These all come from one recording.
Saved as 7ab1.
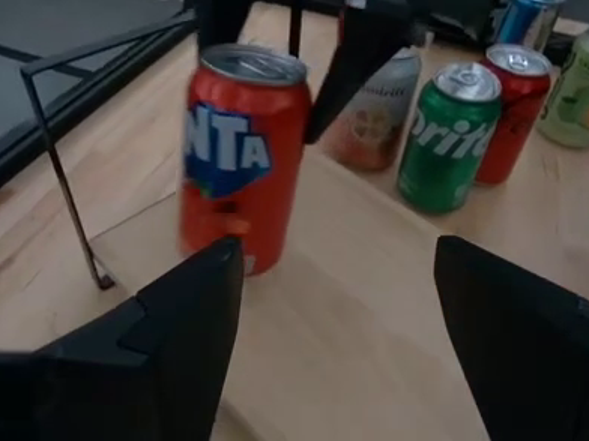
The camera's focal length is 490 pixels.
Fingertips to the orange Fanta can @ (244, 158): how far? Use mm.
140
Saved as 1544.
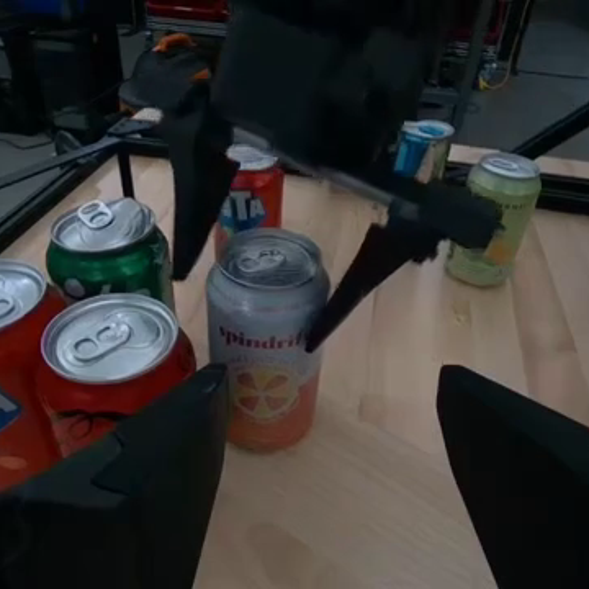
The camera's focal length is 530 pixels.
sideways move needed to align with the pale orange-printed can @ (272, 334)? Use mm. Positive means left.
20
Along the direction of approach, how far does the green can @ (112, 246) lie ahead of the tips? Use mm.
173
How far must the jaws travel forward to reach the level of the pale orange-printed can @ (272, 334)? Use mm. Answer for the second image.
150
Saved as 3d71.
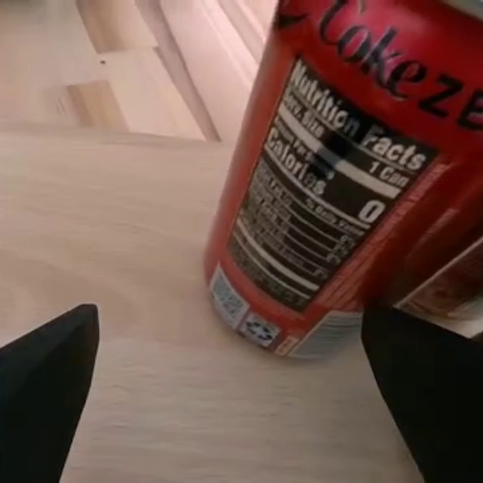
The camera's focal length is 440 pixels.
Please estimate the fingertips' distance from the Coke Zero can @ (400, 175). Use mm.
51
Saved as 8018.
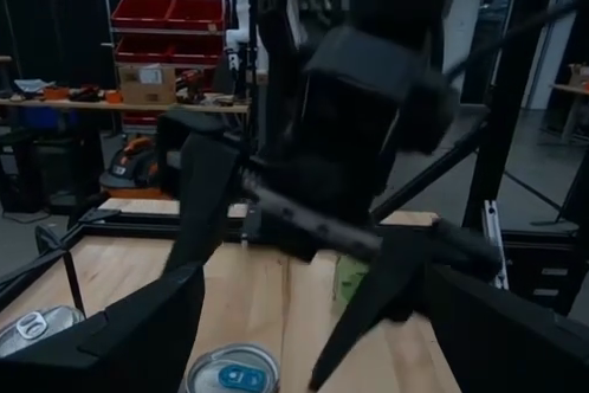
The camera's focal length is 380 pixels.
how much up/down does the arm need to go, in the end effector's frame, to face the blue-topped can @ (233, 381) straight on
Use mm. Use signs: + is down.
101
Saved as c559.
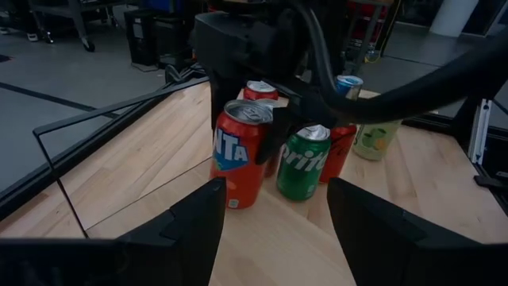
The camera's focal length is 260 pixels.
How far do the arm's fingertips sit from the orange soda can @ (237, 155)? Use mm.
169
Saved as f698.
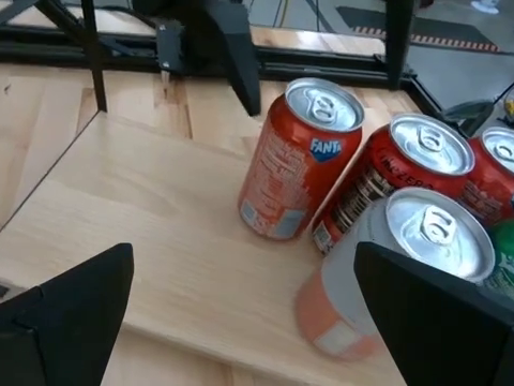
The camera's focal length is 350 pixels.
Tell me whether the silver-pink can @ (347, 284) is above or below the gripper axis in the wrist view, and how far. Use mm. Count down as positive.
63
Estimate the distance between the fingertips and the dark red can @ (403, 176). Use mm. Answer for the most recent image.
152
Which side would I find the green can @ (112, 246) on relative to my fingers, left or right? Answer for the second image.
left
